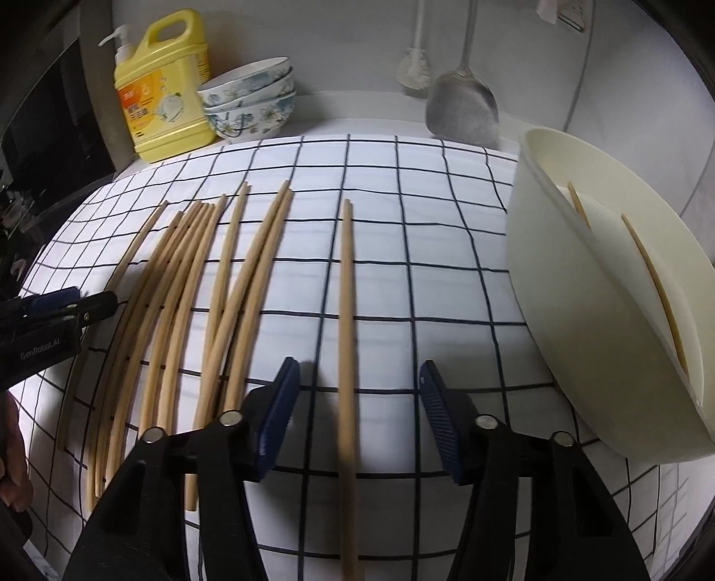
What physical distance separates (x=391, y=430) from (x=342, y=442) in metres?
0.022

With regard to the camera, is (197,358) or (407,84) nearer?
(197,358)

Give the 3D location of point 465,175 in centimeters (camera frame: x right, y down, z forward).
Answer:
(10.1, -12.1, 22.5)

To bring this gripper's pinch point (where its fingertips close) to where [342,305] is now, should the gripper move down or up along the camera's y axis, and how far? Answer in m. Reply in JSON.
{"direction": "up", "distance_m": 0.036}

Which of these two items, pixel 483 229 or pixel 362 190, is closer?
pixel 483 229

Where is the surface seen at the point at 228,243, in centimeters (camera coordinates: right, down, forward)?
(-8.9, -4.2, 17.1)

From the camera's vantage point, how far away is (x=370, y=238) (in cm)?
17.7

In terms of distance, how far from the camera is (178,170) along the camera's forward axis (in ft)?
0.775

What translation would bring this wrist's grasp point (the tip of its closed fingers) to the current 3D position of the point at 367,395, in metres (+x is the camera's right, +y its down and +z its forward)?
(0.003, 0.005, -0.009)

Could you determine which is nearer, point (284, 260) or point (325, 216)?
point (284, 260)

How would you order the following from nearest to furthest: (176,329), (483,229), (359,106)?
(176,329) < (483,229) < (359,106)

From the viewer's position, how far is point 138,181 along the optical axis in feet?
0.764

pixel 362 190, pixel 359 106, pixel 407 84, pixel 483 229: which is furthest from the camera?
pixel 359 106

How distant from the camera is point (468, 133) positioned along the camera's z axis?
0.266 metres

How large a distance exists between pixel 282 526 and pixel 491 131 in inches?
15.81

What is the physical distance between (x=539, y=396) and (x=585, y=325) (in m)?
0.053

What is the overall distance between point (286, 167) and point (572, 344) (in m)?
0.255

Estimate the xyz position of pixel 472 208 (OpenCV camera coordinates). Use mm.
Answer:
(93, -79, 202)

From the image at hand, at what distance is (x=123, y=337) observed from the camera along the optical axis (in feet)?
0.418

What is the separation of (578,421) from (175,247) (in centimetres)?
29.2

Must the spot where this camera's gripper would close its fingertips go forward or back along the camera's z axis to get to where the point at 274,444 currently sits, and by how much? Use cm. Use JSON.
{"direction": "back", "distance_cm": 5.4}

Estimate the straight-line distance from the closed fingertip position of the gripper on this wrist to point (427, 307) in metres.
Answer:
0.054

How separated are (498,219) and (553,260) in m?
0.115

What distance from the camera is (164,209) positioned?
20.5cm

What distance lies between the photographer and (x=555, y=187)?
86mm

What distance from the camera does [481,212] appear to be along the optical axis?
199 millimetres

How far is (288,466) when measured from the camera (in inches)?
3.94
